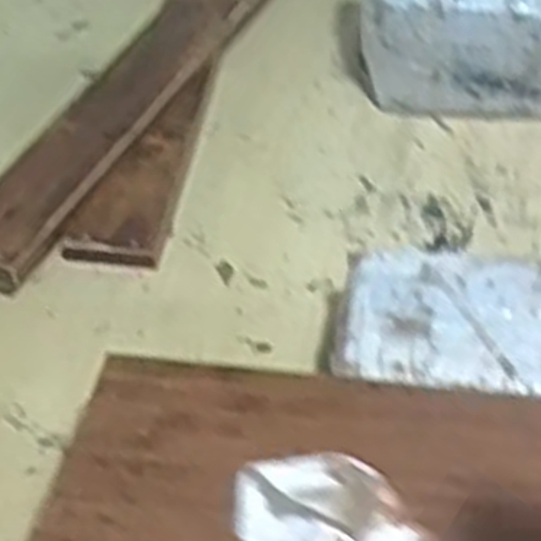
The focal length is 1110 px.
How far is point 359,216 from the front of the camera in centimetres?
77.5

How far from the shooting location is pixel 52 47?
888mm

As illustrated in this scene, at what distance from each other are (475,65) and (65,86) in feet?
1.00

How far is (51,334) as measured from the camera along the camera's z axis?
2.309 feet

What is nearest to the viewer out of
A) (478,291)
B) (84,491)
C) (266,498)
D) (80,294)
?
(266,498)

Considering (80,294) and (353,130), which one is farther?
(353,130)

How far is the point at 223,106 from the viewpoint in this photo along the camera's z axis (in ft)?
2.75

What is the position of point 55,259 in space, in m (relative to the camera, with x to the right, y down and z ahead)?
(-0.140, -0.007, 0.743)

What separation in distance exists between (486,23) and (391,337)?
26.9 centimetres

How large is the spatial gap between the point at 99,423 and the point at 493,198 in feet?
1.11

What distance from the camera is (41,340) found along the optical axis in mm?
702

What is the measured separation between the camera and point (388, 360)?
614 millimetres

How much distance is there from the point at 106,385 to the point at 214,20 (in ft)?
1.23

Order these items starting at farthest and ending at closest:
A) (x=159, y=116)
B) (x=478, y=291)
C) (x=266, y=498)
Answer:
(x=159, y=116)
(x=478, y=291)
(x=266, y=498)

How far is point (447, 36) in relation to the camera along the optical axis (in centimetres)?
78.1

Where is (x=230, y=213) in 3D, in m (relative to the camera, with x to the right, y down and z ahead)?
(-0.027, -0.039, 0.773)

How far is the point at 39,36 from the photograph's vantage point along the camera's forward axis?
896mm

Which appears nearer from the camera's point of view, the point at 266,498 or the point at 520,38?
the point at 266,498

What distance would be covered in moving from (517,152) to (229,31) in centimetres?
24.4

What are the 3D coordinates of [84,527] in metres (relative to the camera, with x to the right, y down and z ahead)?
(-0.089, 0.124, 0.545)

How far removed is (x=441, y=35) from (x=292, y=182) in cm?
14.8

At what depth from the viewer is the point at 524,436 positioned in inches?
22.78

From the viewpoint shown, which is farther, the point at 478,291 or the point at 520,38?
the point at 520,38
